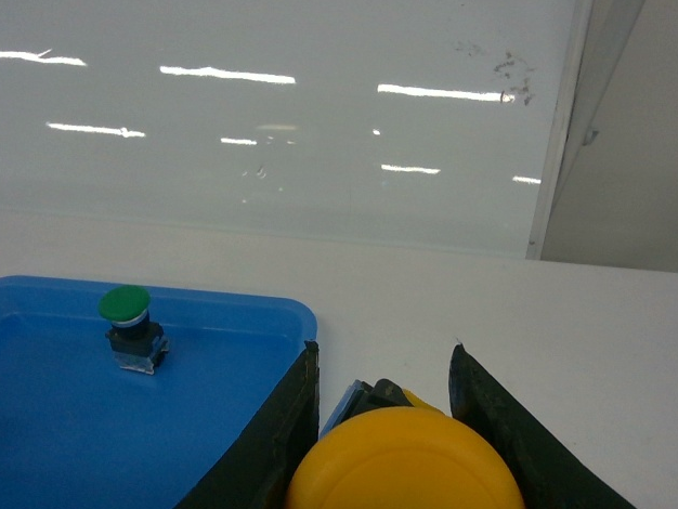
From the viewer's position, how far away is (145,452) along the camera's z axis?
32.3 cm

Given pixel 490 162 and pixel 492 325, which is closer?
pixel 492 325

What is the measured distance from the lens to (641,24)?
0.459m

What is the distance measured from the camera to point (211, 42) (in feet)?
1.673

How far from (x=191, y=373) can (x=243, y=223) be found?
0.799ft

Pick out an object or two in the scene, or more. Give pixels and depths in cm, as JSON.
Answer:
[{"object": "yellow button", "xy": [406, 467], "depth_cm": 6.4}, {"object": "green button", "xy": [126, 310], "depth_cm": 33.6}]

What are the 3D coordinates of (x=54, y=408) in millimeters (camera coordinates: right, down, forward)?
(-227, 123, 348)

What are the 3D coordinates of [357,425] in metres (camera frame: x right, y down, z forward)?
(0.003, 0.028, 0.069)

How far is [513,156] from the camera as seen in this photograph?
1.777ft

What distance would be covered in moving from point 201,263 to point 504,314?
34.3cm

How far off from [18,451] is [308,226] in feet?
1.198

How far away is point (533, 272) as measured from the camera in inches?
21.03

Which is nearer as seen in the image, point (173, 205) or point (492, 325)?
point (492, 325)

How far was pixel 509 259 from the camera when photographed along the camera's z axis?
1.812 ft

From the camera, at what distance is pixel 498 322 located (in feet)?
1.510

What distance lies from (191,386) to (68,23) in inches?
17.39

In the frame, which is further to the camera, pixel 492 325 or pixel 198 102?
pixel 198 102

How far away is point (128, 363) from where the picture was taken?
37.0 centimetres
